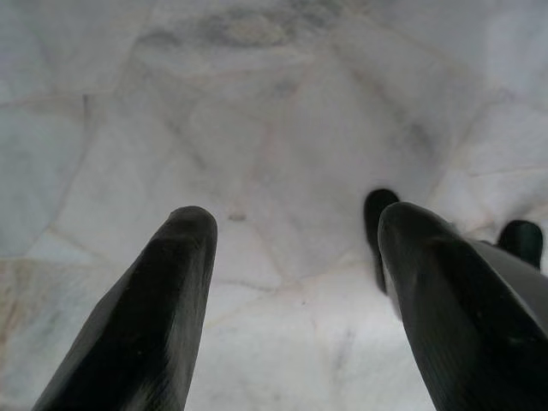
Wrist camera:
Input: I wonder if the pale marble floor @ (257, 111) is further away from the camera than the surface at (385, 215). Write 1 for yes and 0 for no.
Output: 1
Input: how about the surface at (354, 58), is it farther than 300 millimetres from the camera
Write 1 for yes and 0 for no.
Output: 1
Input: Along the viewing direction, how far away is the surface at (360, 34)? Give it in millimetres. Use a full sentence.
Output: In this image, the depth of the surface at (360, 34) is roughly 628 millimetres.
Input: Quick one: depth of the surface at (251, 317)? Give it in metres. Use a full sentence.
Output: Seen from the camera, the surface at (251, 317) lies at a depth of 0.664 metres.
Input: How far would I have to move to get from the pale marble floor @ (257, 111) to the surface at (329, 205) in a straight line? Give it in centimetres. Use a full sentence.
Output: The 3D distance between the pale marble floor @ (257, 111) and the surface at (329, 205) comes to 22.0 centimetres.
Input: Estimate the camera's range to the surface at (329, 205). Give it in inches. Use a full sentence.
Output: From the lens, the surface at (329, 205) is about 25.2 inches away.
